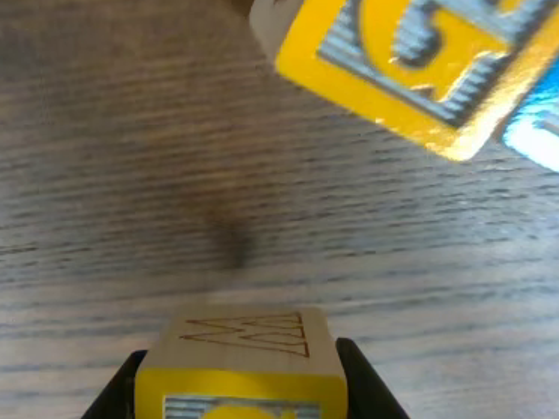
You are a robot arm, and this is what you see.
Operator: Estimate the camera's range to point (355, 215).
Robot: around 4.2 in
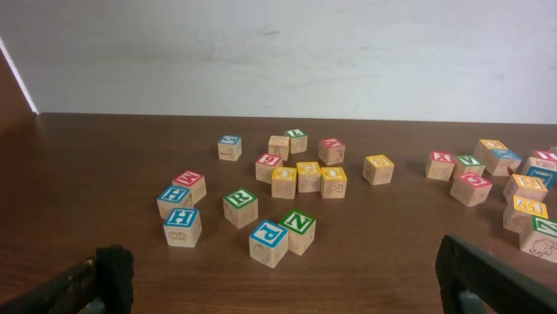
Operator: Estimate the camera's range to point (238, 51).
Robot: around 22.0 in
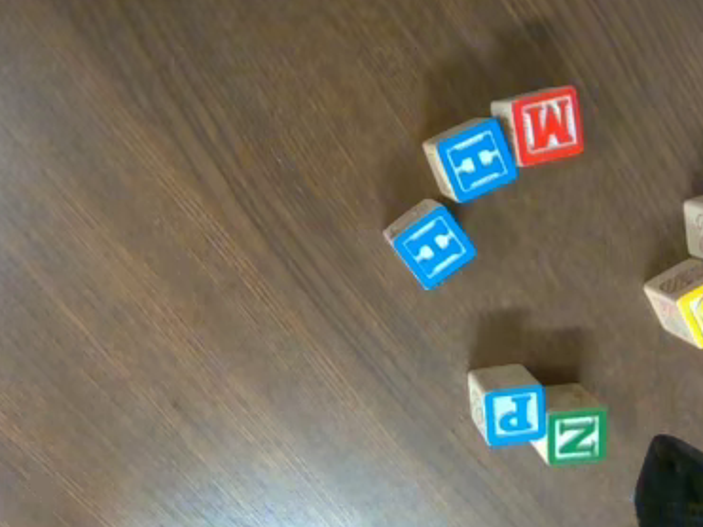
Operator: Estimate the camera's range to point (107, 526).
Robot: around 13.6 in
